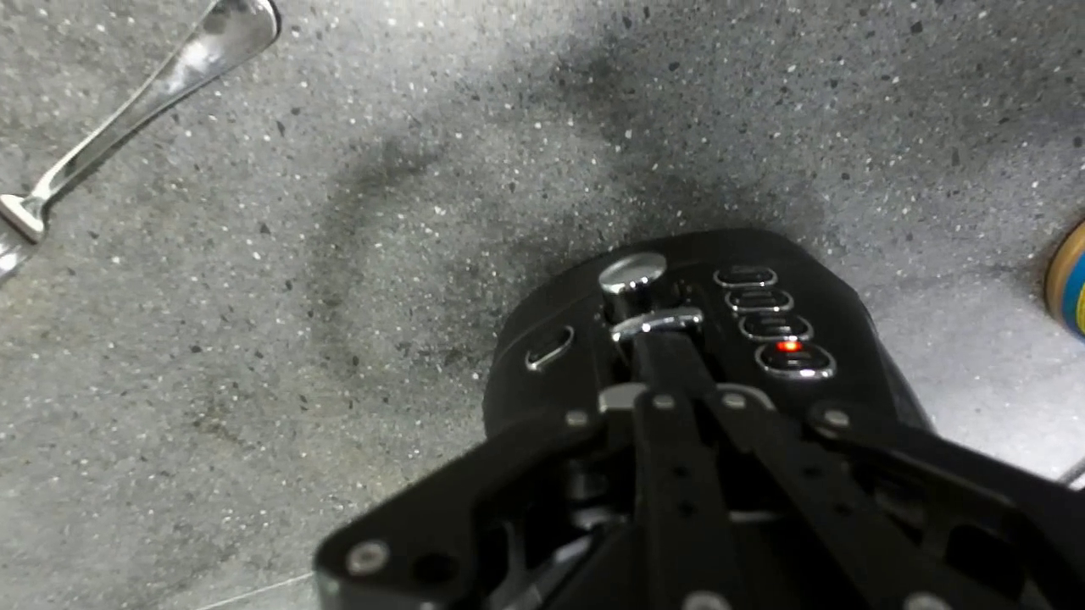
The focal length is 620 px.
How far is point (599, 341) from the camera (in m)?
0.209
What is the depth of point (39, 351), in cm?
28.3
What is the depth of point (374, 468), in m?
0.322
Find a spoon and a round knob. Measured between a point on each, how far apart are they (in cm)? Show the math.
Spoon: at (235, 30), depth ≈ 22.3 cm
Round knob: at (634, 286), depth ≈ 20.1 cm
Offset in the image plane ≈ 16.8 cm
Depth offset = 22.3 - 20.1 = 2.2 cm
Distance = sqrt(offset in the image plane^2 + depth offset^2) = sqrt(16.8^2 + 2.2^2) = 16.9 cm
